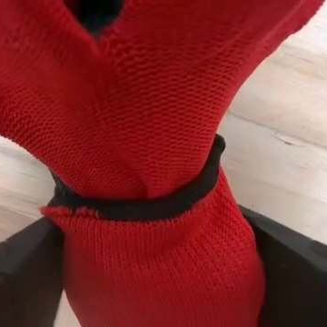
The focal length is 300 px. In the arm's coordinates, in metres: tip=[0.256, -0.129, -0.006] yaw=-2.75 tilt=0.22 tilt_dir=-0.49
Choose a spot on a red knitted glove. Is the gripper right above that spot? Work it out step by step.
Red knitted glove: at (125, 136)
Spot straight below the gripper: (151, 215)
Gap right in the picture ≈ -0.005 m
Gap up in the picture ≈ 0.033 m
Picture right, in the arm's axes = (cos(yaw), sin(yaw)) = (cos(-2.75), sin(-2.75)) = (-0.924, -0.382)
Picture up, in the arm's axes = (-sin(yaw), cos(yaw)) = (0.382, -0.924)
Move = gap right × picture right + gap up × picture up = -0.005 × (-0.924, -0.382) + 0.033 × (0.382, -0.924) = (0.017, -0.029) m
Goal = tip + move = (0.256, -0.129) + (0.017, -0.029) = (0.273, -0.158) m
Length of the move = √(0.017² + (-0.029)²) = 0.034 m
Lined up (within 0.02 m)? 0.034 ≥ 0.02, so no
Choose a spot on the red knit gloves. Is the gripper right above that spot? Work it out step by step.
Red knit gloves: at (106, 118)
Spot straight below the gripper: (151, 215)
Gap right in the picture ≈ -0.009 m
Gap up in the picture ≈ 0.037 m
Picture right, in the arm's axes = (cos(yaw), sin(yaw)) = (cos(-2.75), sin(-2.75)) = (-0.924, -0.382)
Picture up, in the arm's axes = (-sin(yaw), cos(yaw)) = (0.382, -0.924)
Move = gap right × picture right + gap up × picture up = -0.009 × (-0.924, -0.382) + 0.037 × (0.382, -0.924) = (0.022, -0.031) m
Goal = tip + move = (0.256, -0.129) + (0.022, -0.031) = (0.278, -0.160) m
Length of the move = √(0.022² + (-0.031)²) = 0.038 m
Lined up (within 0.02 m)? 0.038 ≥ 0.02, so no
